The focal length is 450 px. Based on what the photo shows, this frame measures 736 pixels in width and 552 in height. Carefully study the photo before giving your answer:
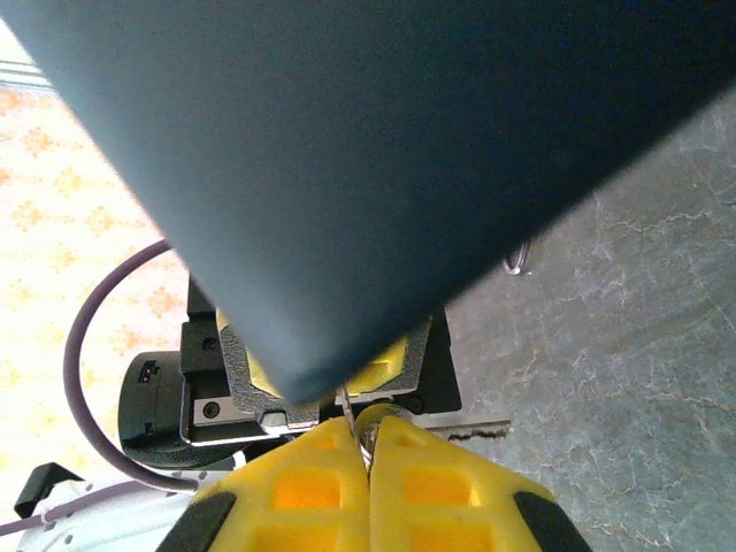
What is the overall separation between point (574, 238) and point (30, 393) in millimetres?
917

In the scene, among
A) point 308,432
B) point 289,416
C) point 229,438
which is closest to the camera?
point 308,432

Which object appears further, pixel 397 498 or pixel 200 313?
pixel 200 313

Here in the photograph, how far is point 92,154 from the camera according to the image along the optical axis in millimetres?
833

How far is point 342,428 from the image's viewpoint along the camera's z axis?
0.281ft

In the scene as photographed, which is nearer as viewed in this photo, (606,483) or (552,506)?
(552,506)

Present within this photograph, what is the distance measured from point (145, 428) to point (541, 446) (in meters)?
0.217

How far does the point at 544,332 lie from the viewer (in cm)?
26.9

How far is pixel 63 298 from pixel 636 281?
905mm

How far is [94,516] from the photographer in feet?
1.003

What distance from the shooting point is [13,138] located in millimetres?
815

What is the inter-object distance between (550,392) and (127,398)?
0.228m

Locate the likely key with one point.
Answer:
(366, 416)

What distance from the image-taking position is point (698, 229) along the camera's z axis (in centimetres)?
16.7

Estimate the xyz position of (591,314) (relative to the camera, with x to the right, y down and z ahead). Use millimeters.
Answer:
(111, 21, 227)

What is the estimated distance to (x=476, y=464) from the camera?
0.071 meters

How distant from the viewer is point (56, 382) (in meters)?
0.786

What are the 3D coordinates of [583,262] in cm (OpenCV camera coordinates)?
(11.1, -0.5, 23.6)
